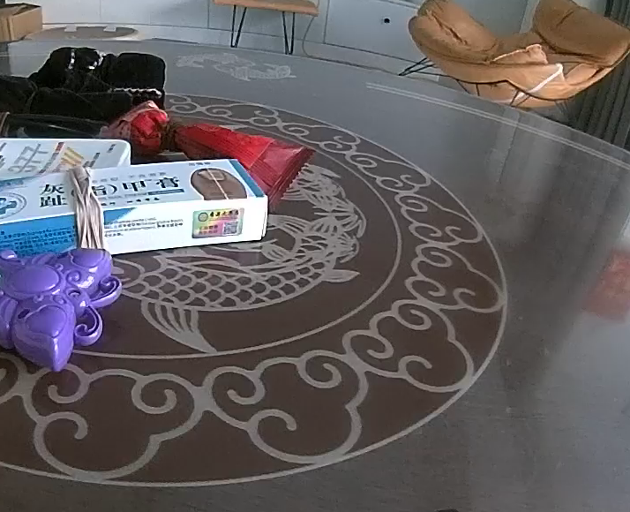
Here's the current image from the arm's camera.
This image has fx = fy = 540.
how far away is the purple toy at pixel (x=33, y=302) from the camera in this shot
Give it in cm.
12.8 cm
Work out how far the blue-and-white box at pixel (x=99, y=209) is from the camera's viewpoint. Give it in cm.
16.3 cm
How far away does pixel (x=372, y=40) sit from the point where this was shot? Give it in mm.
2629 mm
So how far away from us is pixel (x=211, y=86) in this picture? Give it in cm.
34.6 cm
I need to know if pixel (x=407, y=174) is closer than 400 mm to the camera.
Yes
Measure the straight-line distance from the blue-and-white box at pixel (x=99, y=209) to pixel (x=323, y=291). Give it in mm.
76 mm
